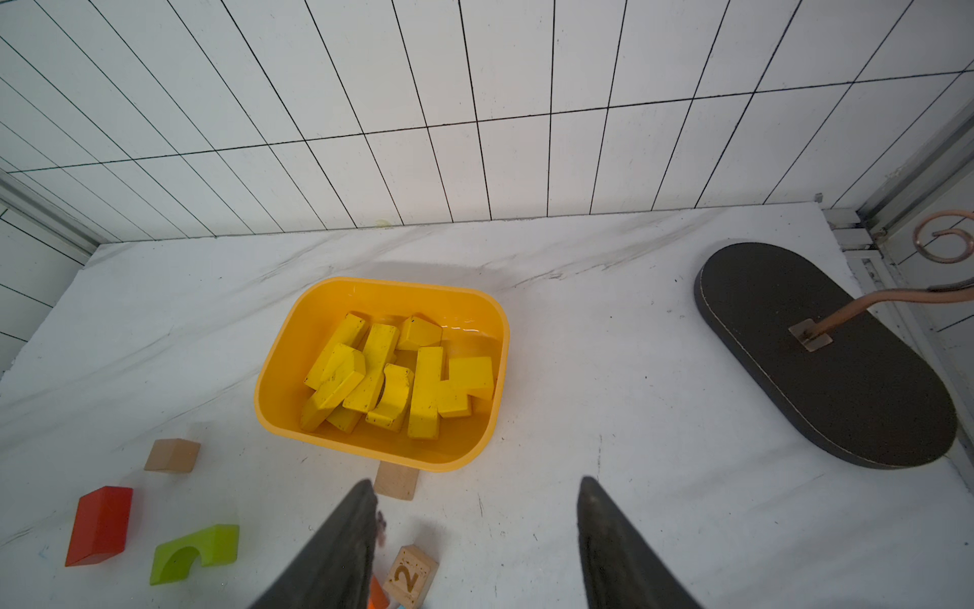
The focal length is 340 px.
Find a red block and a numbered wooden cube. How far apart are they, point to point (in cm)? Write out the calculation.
Red block: at (99, 531), depth ≈ 33.6 cm
Numbered wooden cube: at (414, 567), depth ≈ 27.7 cm
Difference in the image plane ≈ 32.2 cm
Depth difference = 33.6 − 27.7 = 5.9 cm
Distance = √(difference in the image plane² + depth difference²) = √(32.2² + 5.9²) = 32.7 cm
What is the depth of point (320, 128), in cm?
40.2
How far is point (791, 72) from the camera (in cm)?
31.0
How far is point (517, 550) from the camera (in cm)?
29.6
